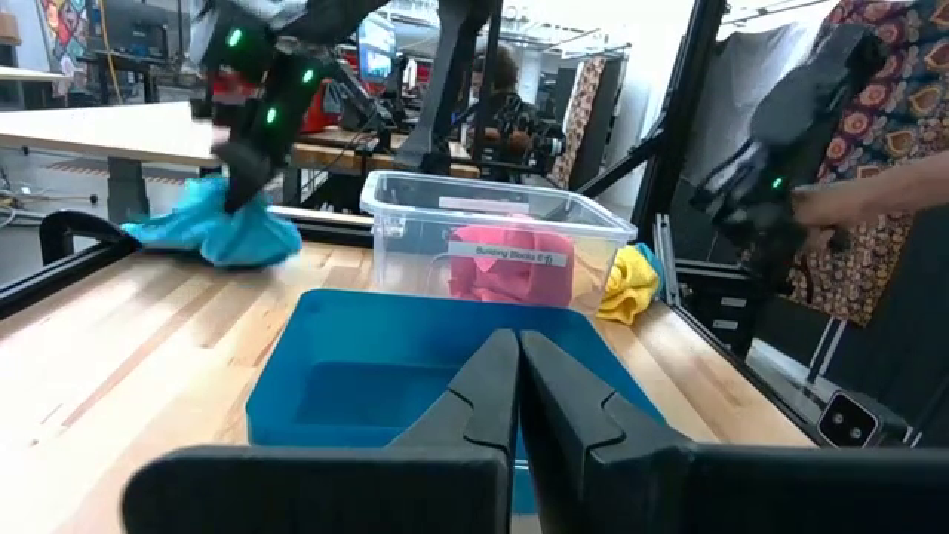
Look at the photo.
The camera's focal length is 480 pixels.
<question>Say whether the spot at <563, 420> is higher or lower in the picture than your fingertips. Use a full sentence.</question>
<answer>The spot at <563, 420> is lower in the picture.</answer>
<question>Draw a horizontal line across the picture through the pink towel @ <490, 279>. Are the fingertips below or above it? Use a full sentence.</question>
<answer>The fingertips appear below the pink towel @ <490, 279> in the picture.</answer>
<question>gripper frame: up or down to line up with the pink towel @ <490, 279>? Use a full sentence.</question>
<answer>For pointing at the pink towel @ <490, 279>, the required vertical shift in the end effector's frame is down.</answer>
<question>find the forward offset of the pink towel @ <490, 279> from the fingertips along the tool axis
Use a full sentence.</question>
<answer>The remaining forward travel before the fingers are even with the pink towel @ <490, 279> is 0.325 metres.</answer>
